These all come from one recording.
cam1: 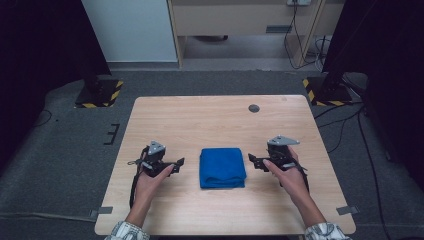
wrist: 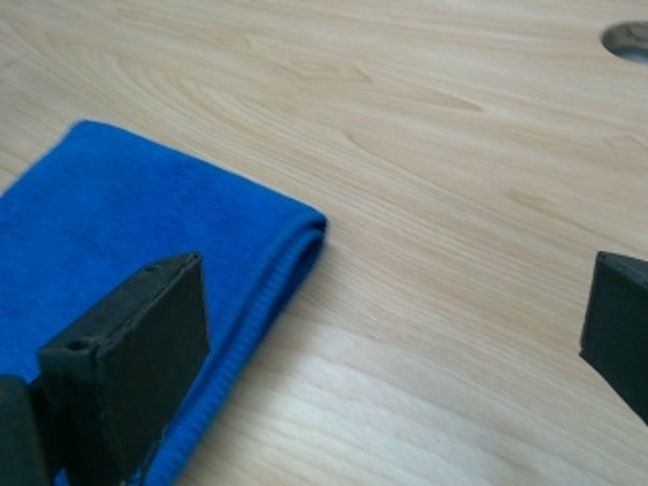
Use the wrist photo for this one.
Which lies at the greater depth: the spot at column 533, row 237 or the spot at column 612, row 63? the spot at column 612, row 63
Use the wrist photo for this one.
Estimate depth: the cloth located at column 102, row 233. roughly 19.5 centimeters
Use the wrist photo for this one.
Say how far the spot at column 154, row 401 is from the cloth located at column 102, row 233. roughly 14.2 centimeters
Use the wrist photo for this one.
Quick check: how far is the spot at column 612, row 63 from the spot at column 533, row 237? roughly 14.4 centimeters
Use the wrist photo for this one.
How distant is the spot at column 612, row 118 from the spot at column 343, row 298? roughly 17.1 centimeters
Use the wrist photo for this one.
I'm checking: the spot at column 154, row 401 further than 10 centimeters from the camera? nope
